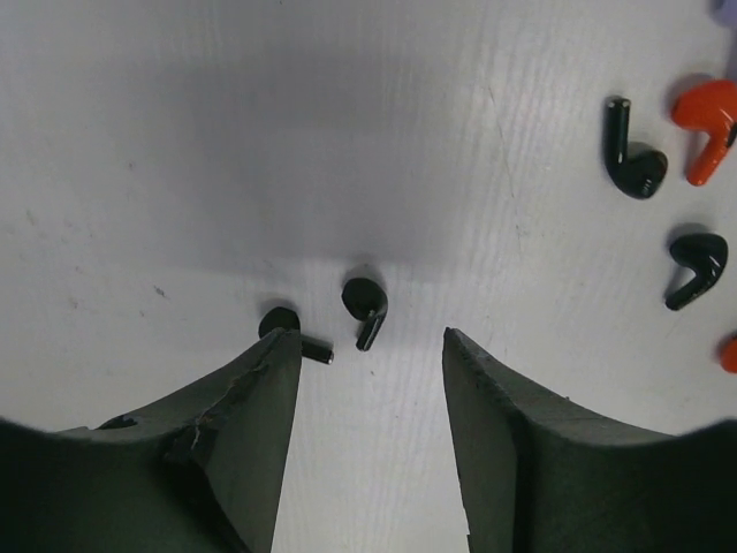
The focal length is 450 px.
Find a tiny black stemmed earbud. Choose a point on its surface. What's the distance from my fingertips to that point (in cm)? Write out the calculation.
Where the fingertips would meet: pixel (369, 335), depth ≈ 14.9 cm
Tiny black stemmed earbud: pixel (638, 175), depth ≈ 13.9 cm
Forward = object depth − fingertip depth = 13.9 − 14.9 = -1.0 cm
Right of the fingertips ≈ 8.4 cm
Down from the fingertips ≈ -5.1 cm
Distance = √(forward² + right² + down²) = √((-1.0)² + 8.4² + (-5.1)²) = 9.9 cm
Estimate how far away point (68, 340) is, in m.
0.180
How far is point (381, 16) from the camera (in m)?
0.124
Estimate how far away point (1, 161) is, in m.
0.144
